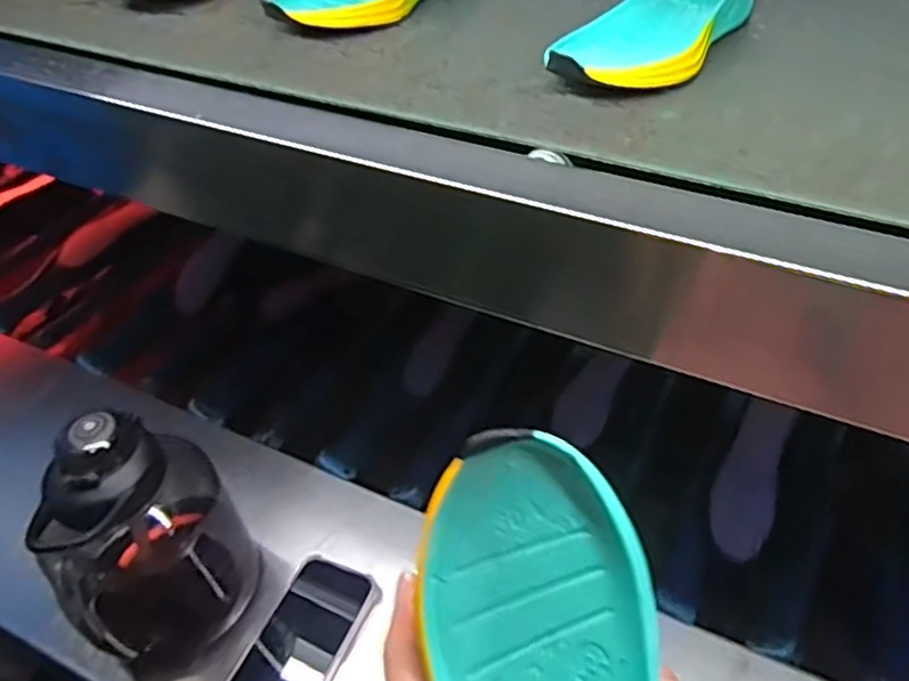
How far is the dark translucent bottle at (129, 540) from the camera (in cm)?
59.4
